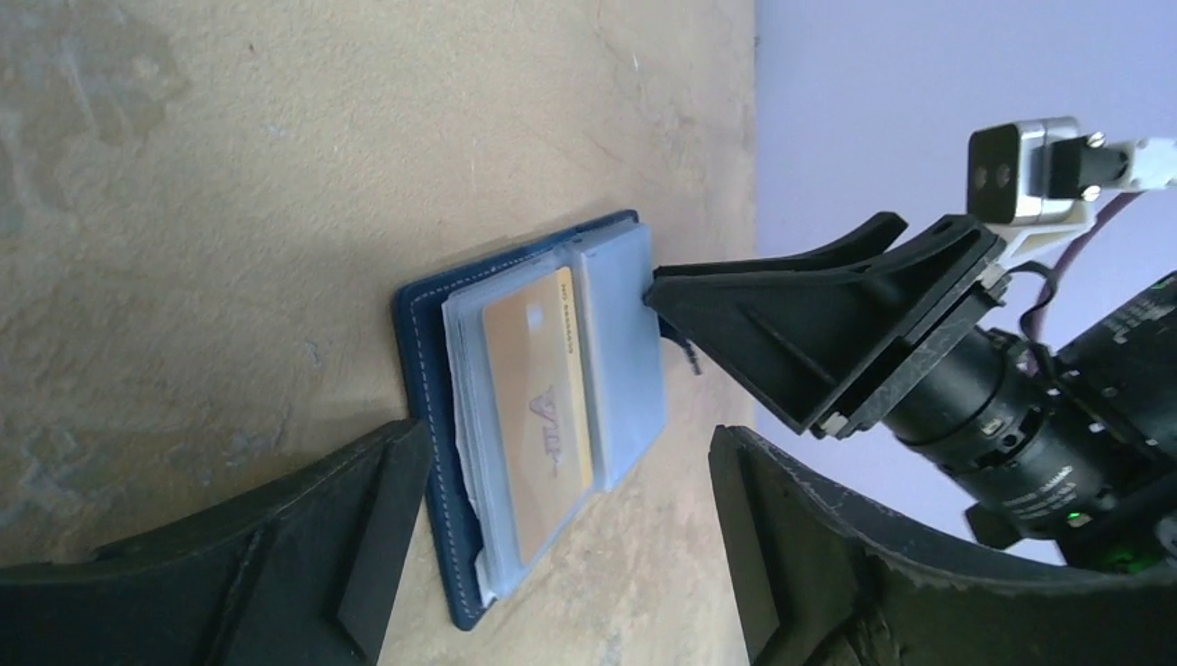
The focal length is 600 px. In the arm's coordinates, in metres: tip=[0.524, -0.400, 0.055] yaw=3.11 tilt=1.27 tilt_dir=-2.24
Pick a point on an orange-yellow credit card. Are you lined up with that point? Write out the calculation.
Orange-yellow credit card: at (529, 319)
Where the gripper would land if lowered straight down: (468, 426)
Offset right in the image ≈ 0.027 m
Offset up in the image ≈ 0.031 m
Image right, in the arm's axes = (cos(yaw), sin(yaw)) = (cos(3.11), sin(3.11)) = (-1.000, 0.032)
Image up, in the arm's axes = (-sin(yaw), cos(yaw)) = (-0.032, -1.000)
Move = offset right × image right + offset up × image up = 0.027 × (-1.000, 0.032) + 0.031 × (-0.032, -1.000) = (-0.028, -0.030) m
Goal = tip + move = (0.524, -0.400) + (-0.028, -0.030) = (0.496, -0.430) m
Length of the move = √((-0.028)² + (-0.030)²) = 0.041 m
Lined up (within 0.02 m)? 0.041 ≥ 0.02, so no
